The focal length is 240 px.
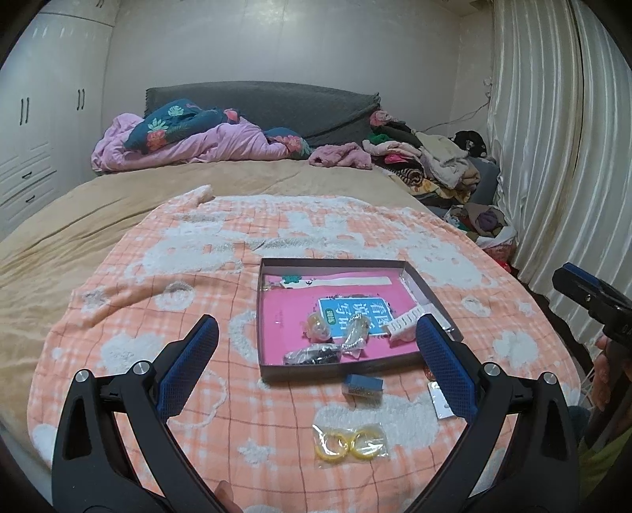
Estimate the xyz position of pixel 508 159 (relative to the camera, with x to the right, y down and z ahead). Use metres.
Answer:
(1.550, -0.738, 1.395)

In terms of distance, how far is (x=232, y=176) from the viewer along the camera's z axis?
3.499 feet

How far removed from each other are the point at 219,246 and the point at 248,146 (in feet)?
3.54

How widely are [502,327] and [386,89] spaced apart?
231.0 centimetres

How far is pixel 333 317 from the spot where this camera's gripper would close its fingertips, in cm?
25.7

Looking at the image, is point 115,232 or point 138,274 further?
point 115,232

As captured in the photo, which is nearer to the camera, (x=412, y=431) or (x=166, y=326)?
(x=412, y=431)

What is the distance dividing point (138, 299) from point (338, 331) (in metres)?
0.34

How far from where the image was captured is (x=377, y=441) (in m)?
0.21

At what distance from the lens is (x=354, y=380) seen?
253mm

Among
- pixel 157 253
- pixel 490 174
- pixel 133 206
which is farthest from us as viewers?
pixel 490 174

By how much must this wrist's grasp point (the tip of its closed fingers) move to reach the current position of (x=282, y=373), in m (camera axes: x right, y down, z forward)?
(-0.039, 0.111, 0.130)

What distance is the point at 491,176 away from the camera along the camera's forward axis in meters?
1.56

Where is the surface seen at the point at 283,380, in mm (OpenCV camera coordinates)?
(-39, 160, 271)

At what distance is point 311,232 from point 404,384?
0.45 meters

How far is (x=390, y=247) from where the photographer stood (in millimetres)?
631

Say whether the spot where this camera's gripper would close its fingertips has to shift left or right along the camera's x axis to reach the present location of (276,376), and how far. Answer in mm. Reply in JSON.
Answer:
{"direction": "left", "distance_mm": 47}

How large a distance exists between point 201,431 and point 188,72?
2.58 m

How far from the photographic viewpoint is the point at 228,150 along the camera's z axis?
4.352 feet

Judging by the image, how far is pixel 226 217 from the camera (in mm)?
645

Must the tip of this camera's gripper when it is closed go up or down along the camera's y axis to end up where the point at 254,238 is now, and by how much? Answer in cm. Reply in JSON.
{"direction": "up", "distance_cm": 6.6}

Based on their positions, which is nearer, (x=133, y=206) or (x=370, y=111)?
(x=133, y=206)

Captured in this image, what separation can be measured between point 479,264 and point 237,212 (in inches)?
28.64

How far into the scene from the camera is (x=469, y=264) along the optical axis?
1.922 feet

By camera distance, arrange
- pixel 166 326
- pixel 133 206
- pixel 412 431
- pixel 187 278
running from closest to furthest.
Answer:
pixel 412 431
pixel 166 326
pixel 187 278
pixel 133 206

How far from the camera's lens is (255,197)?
814 mm

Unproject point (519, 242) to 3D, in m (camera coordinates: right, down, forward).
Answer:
(1.522, -0.069, 1.341)
